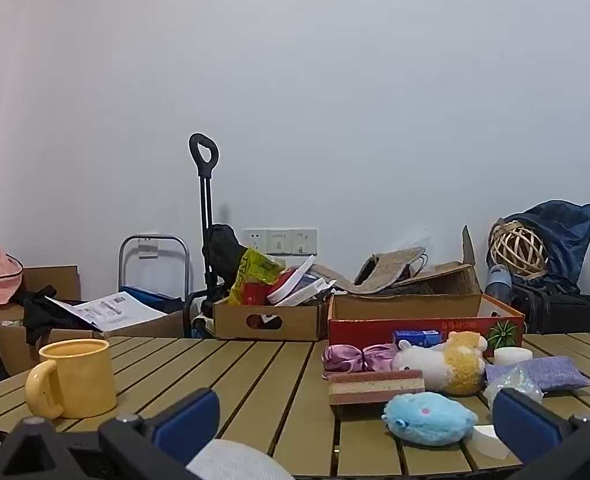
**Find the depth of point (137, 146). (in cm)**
154.5 cm

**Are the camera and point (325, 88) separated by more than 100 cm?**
yes

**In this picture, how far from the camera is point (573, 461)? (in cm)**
6.2 cm

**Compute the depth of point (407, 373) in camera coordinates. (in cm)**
42.3 cm

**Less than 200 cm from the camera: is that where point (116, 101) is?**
yes

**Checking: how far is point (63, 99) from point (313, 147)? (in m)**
1.138 m

